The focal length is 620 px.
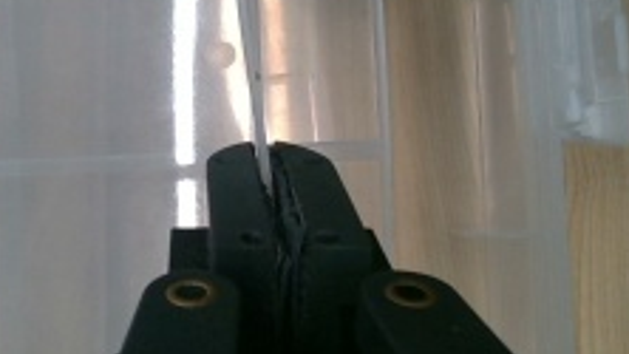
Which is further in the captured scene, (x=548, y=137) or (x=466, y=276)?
(x=466, y=276)

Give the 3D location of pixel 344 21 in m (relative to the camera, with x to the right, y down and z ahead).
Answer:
(0.012, -0.071, 0.287)

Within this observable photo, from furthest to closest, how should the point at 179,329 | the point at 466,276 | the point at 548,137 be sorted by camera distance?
the point at 466,276, the point at 548,137, the point at 179,329

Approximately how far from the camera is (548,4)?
183 millimetres

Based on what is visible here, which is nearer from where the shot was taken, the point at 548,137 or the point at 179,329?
the point at 179,329

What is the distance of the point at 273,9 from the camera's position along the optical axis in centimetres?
29.1

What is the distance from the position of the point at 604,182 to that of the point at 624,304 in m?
0.048

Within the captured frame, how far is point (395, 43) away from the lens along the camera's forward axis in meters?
0.284

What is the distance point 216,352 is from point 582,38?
156 millimetres

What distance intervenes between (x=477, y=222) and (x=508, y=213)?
1.3cm

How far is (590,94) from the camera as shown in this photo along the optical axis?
0.180 meters

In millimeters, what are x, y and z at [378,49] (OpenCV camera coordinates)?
(27, -57, 283)

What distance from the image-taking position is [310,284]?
82mm

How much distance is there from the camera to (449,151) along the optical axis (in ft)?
0.913

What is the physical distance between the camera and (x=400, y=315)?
0.237ft

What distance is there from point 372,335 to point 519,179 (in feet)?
0.709

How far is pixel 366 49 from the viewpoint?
28.5cm

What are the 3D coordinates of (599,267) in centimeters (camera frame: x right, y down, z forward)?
(11.1, 3.6, 26.9)

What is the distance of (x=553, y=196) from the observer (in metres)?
0.181

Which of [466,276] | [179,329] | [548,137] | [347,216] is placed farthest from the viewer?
[466,276]

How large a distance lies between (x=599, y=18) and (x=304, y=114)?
0.399 feet
